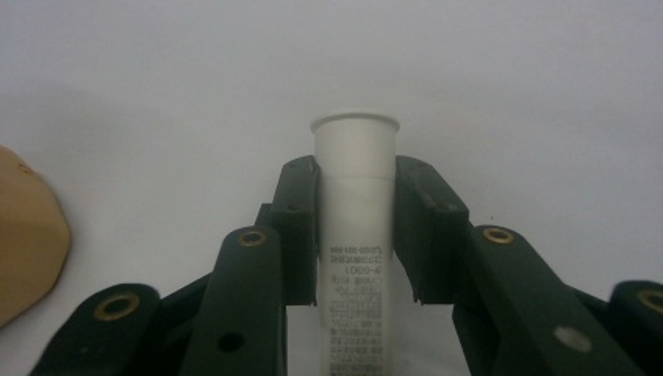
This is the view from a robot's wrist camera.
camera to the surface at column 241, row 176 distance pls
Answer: approx. 144 millimetres
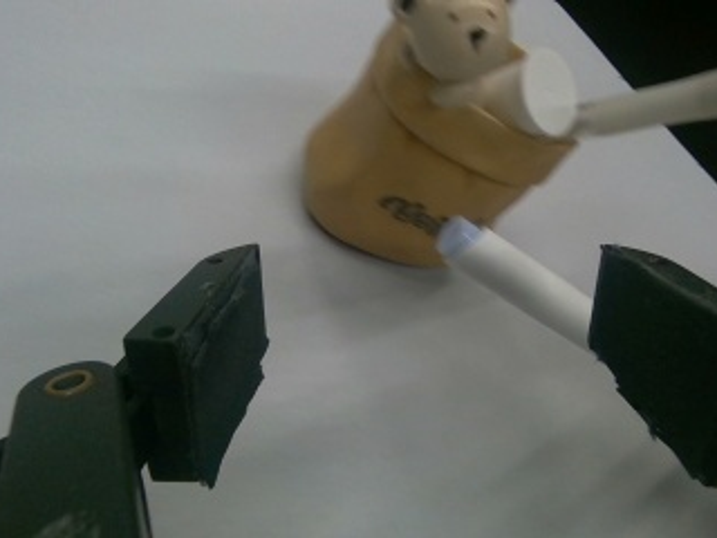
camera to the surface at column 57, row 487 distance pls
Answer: approx. 49 millimetres
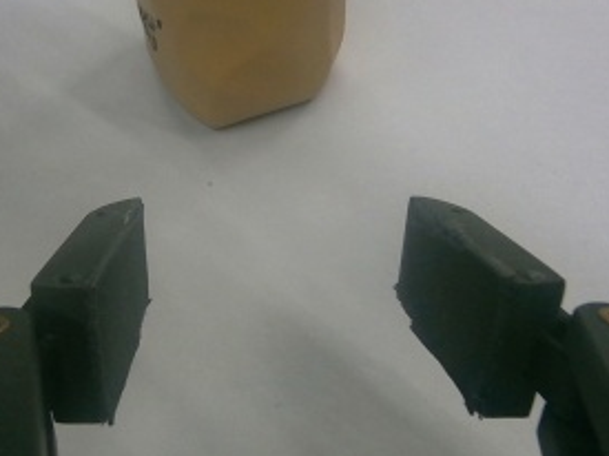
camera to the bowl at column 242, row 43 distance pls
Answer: approx. 149 millimetres
